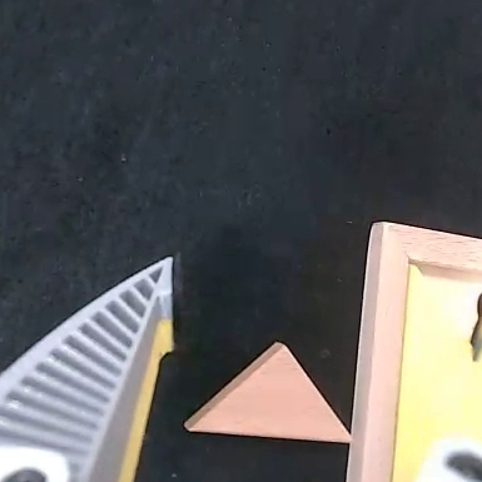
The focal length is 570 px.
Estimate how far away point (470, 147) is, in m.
0.191
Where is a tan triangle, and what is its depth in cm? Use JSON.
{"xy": [271, 403], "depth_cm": 16.0}
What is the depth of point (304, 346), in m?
0.168
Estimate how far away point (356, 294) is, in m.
0.174
